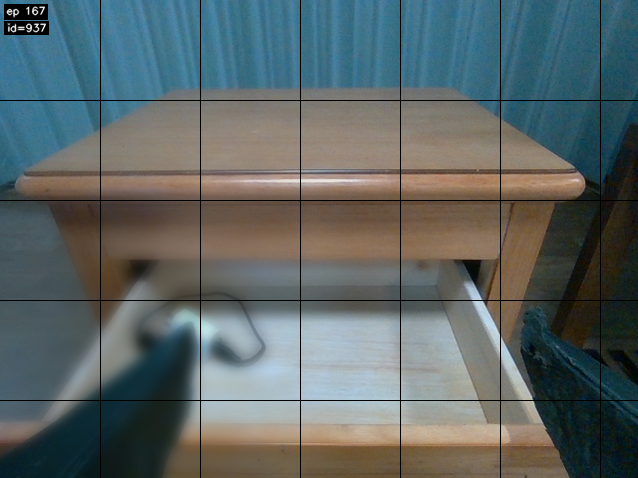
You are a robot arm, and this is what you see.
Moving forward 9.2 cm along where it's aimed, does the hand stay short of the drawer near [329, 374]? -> Yes.
